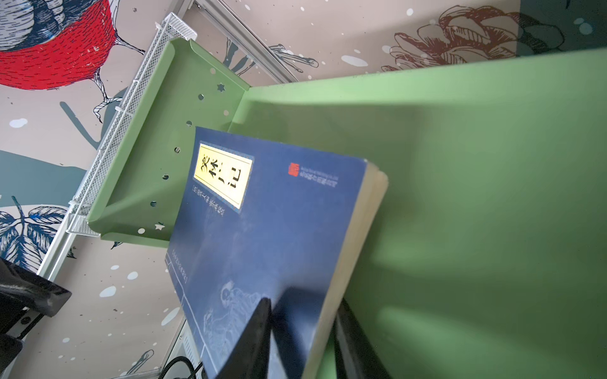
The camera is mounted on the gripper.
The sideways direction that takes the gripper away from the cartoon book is right.
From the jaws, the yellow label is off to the left as seen in the photo.
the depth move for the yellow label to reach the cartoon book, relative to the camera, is closer
